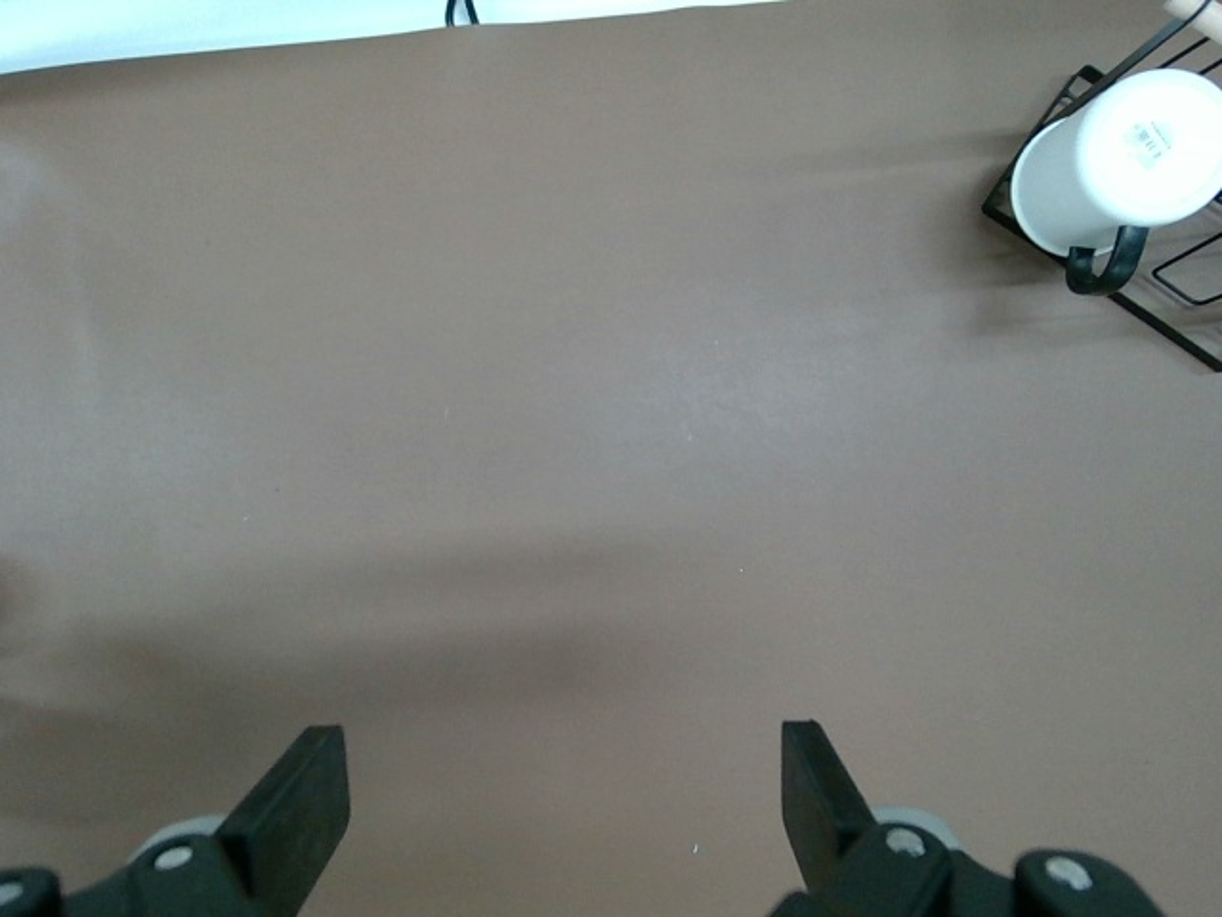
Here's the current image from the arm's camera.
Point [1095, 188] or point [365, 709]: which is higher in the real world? point [1095, 188]
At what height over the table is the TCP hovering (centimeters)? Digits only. 41.8
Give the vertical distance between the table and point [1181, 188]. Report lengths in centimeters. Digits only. 15.3
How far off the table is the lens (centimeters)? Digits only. 58.1
